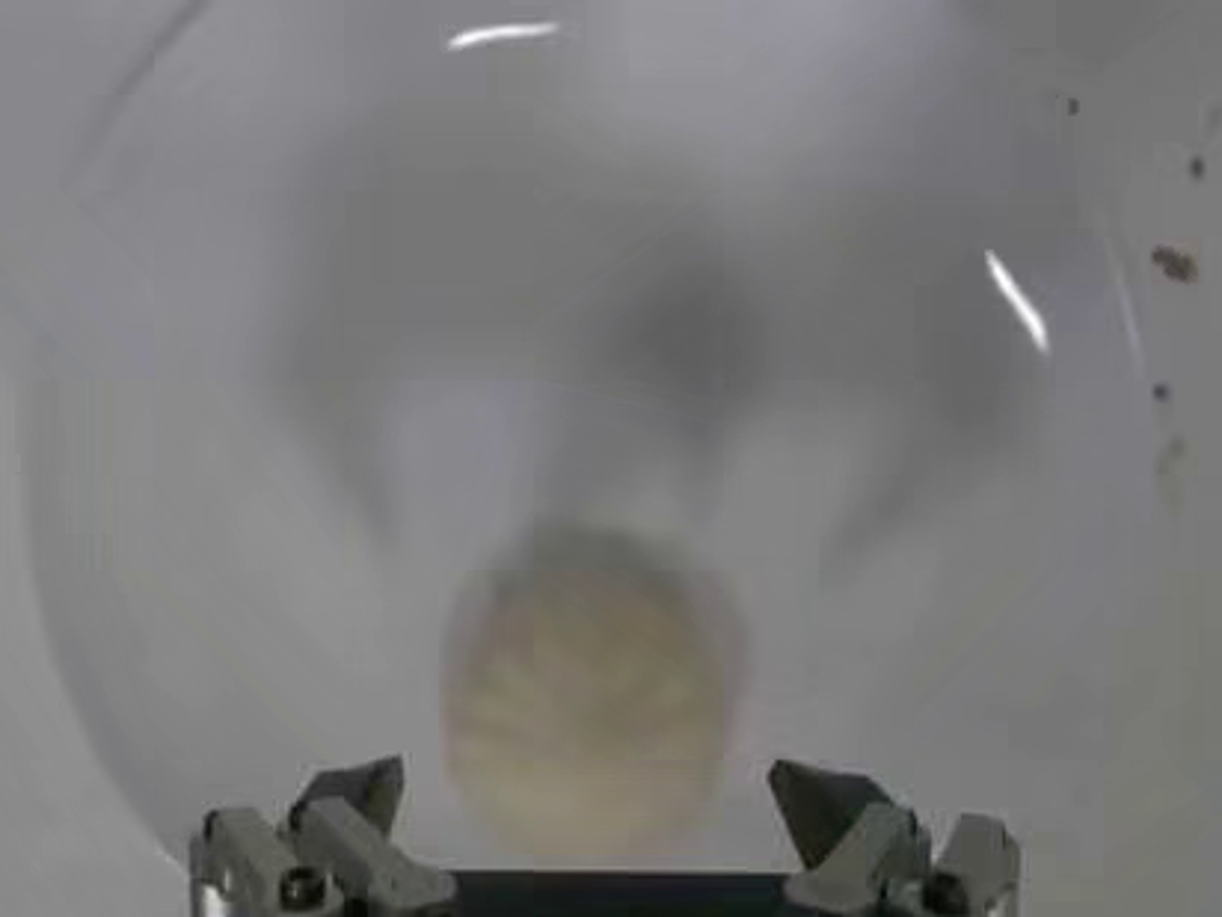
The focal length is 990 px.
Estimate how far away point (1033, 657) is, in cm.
31.7
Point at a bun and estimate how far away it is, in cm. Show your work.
Location: (588, 681)
Edges: (443, 685), (730, 699)
Size in the image = √((730 − 443)² + (699 − 685)²) = 287 px
Physical size ≈ 9.1 cm
Distance from the camera = focal length × physical size ÷ size in the image = 990 × 9.1 ÷ 287 = 31.4 cm
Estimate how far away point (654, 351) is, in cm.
29.6
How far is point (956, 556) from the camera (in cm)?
31.4
